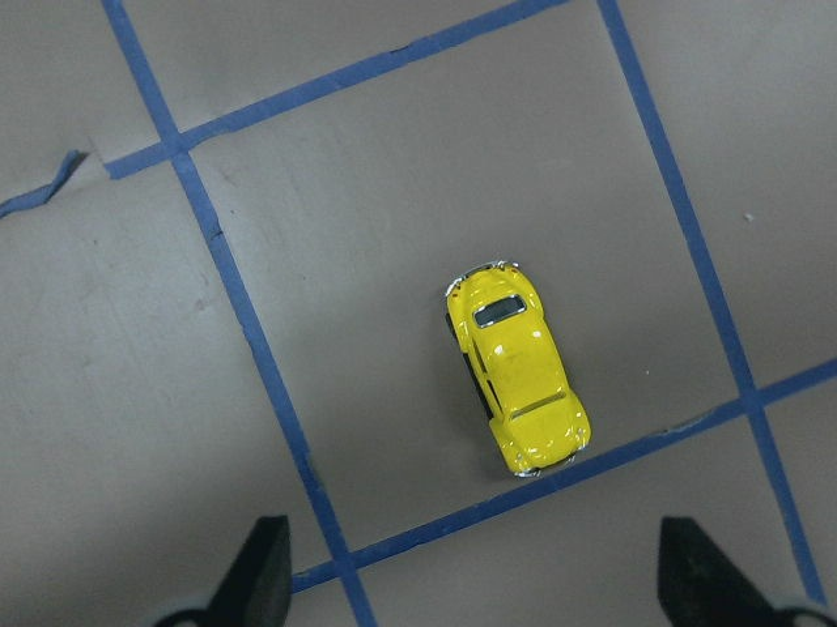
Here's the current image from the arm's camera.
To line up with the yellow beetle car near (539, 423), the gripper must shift right.
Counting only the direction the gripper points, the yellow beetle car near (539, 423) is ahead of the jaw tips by 0.135 m.
